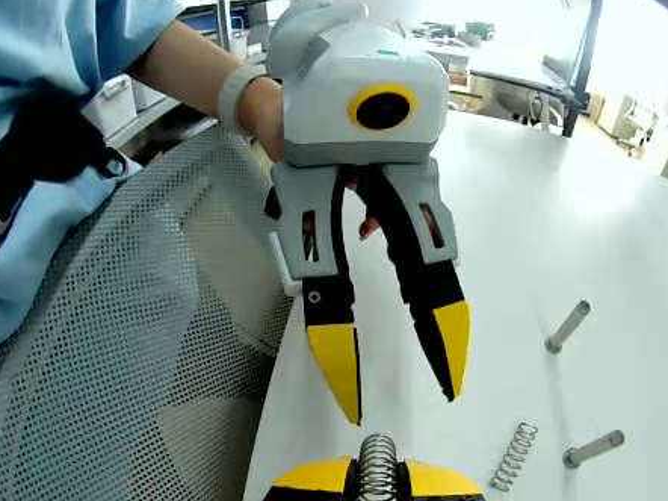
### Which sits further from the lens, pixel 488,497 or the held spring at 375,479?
pixel 488,497

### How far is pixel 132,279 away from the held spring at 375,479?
20.6 centimeters

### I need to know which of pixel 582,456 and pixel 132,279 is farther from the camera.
pixel 132,279

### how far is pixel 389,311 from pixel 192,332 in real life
16.5 centimeters

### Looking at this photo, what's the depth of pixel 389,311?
26.4 centimeters

